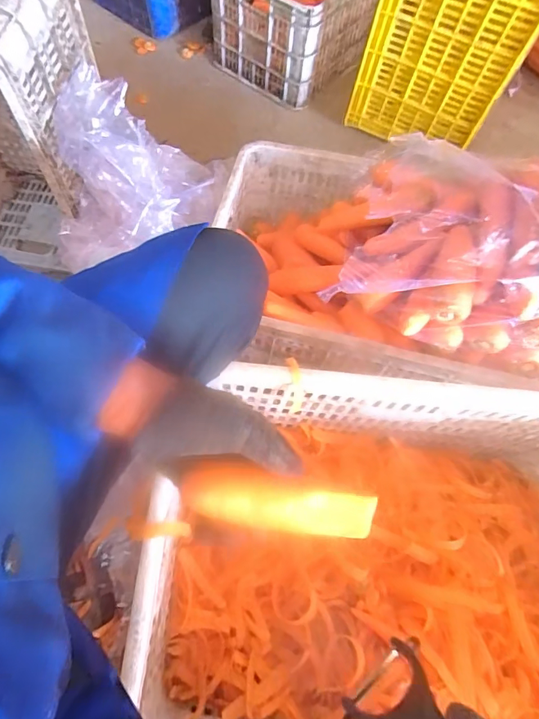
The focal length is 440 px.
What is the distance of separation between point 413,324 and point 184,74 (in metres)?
1.117

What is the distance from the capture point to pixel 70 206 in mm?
759

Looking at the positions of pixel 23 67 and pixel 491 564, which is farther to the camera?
pixel 491 564

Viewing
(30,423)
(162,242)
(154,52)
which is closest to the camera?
(30,423)

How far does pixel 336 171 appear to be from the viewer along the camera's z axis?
0.774 meters

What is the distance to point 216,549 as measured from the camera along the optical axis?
25.28 inches

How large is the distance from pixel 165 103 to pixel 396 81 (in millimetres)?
675

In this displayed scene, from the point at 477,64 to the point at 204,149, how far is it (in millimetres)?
765

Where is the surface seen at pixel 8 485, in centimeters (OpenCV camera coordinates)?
(-15.7, 7.3, 25.1)

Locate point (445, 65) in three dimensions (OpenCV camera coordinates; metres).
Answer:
(0.358, -0.625, 0.935)

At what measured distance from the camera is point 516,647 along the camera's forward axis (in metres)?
0.679

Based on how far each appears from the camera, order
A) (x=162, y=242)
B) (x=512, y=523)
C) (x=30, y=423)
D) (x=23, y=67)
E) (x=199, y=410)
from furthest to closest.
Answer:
(x=512, y=523), (x=23, y=67), (x=162, y=242), (x=199, y=410), (x=30, y=423)

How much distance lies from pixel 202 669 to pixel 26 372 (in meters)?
0.526

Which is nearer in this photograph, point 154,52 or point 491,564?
point 491,564

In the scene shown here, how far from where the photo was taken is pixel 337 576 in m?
0.648

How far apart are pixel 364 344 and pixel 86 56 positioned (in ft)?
2.252

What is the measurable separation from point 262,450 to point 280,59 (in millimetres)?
1120

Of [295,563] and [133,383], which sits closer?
[133,383]

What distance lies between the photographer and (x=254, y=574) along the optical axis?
64.4cm

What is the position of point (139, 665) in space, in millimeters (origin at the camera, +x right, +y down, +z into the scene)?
(-128, 282, 432)

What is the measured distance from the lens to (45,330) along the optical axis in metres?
0.320

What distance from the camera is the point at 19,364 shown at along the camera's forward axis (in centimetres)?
30.1

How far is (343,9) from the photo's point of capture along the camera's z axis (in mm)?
1011
